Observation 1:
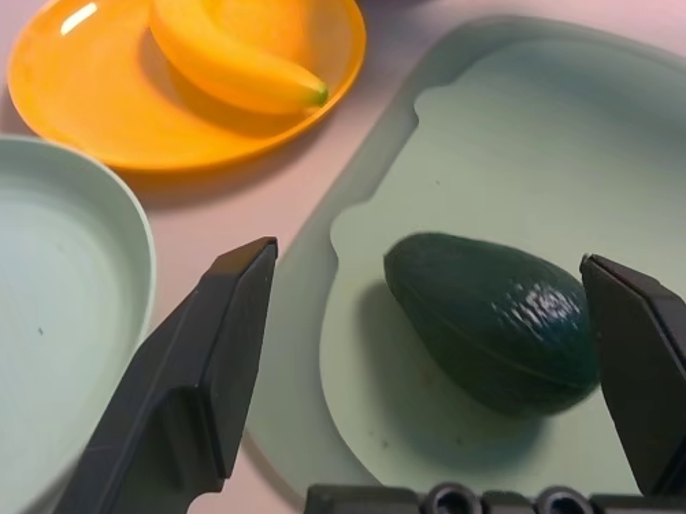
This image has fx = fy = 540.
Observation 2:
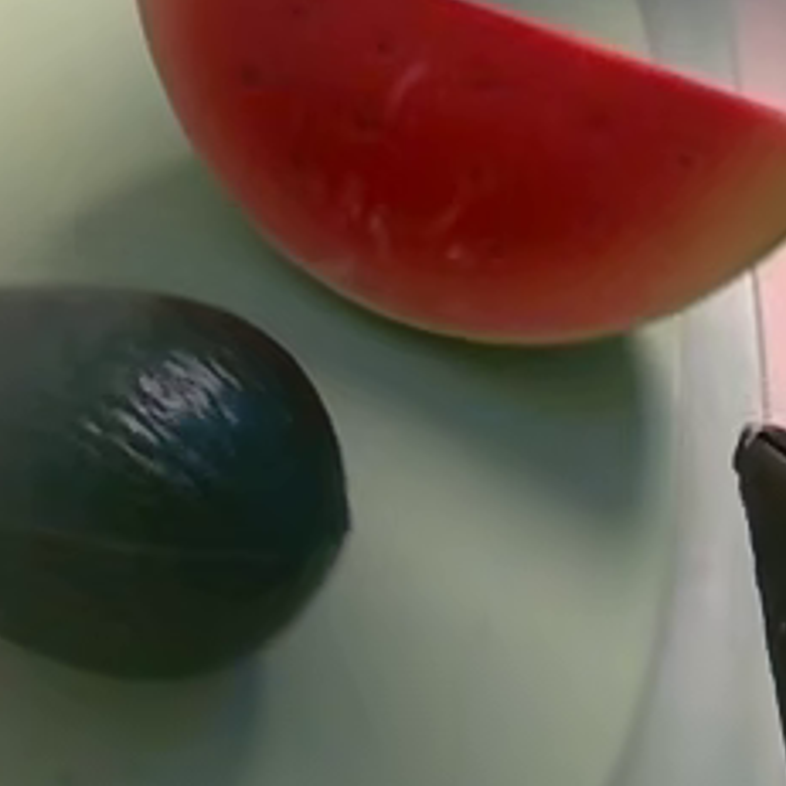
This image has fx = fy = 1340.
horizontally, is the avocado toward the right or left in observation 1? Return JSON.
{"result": "right"}

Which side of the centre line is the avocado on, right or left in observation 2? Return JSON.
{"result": "left"}

